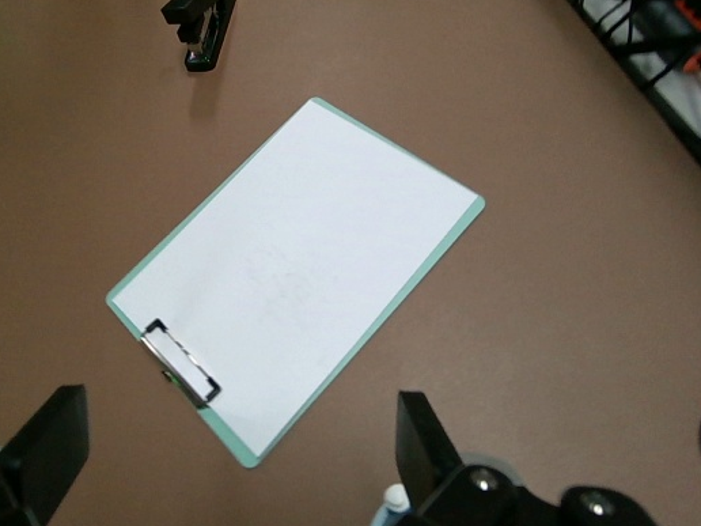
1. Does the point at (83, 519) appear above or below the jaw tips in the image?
The point at (83, 519) appears below the jaw tips in the image.
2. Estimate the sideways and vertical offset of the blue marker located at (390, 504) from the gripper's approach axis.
Go 7.1 centimeters right and 11.5 centimeters down.
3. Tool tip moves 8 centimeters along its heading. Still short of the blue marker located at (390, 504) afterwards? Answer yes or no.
yes
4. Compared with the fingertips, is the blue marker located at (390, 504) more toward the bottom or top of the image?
The blue marker located at (390, 504) is closer to the bottom edge than the fingertips.
